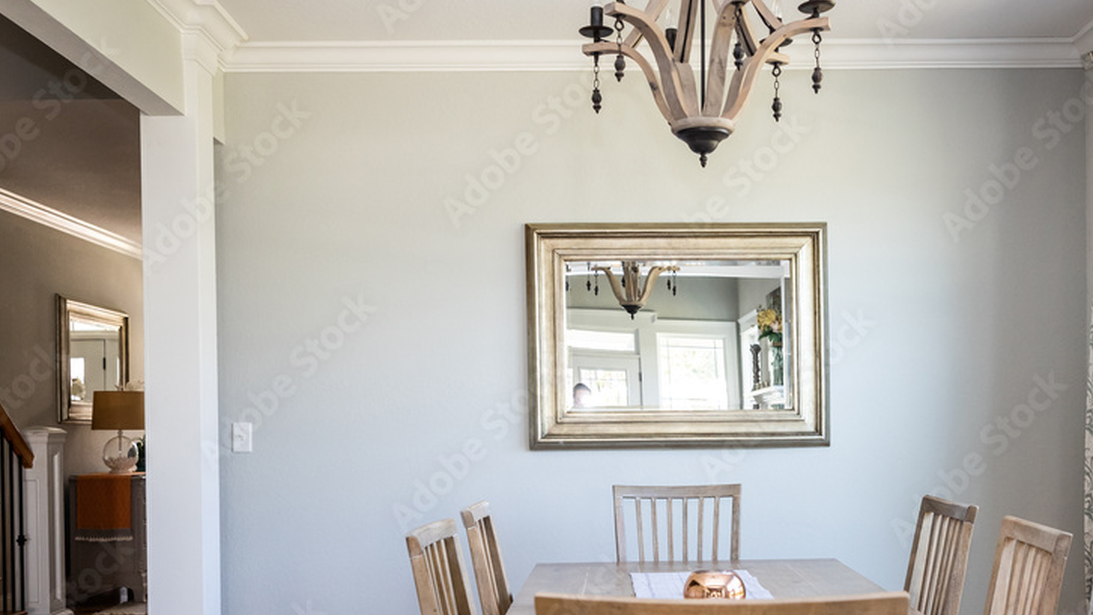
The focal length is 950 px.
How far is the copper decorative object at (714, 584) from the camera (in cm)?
201.8
